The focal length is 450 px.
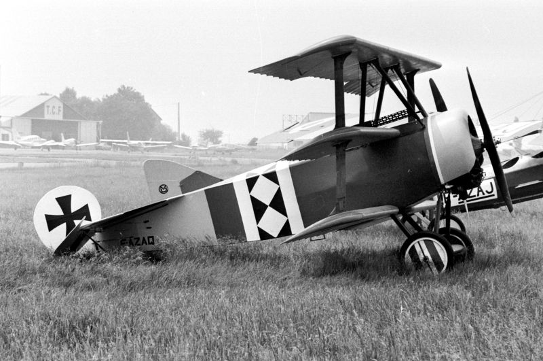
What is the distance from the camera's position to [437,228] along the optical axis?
16.2 ft

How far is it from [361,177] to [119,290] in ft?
8.70

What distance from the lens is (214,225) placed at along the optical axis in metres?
5.48

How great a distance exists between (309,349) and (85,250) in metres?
3.72

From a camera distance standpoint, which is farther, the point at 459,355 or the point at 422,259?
the point at 422,259

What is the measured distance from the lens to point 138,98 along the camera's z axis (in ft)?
57.6

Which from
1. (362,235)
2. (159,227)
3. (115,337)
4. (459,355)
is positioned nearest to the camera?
(459,355)

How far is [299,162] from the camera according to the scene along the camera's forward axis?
5137 millimetres

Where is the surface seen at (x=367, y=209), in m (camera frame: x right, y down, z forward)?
(0.95, 0.29, 4.49)

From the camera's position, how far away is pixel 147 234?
550 centimetres

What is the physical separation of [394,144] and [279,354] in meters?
2.82

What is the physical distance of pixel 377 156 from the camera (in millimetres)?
4754

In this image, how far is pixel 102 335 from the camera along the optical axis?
2.96 metres

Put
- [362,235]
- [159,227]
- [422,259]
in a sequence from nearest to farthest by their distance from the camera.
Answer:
[422,259]
[159,227]
[362,235]

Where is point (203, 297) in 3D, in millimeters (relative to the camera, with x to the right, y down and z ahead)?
(-582, 996, 3877)

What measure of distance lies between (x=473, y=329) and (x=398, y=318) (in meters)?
0.47

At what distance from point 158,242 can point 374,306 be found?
2.99 m

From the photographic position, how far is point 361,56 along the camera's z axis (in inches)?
184

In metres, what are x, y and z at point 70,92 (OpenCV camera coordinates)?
(-8.20, -3.58, 18.58)

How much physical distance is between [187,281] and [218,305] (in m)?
1.05

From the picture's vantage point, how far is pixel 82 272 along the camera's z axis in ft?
15.3

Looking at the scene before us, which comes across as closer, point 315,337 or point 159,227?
point 315,337

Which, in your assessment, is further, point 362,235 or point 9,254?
point 362,235
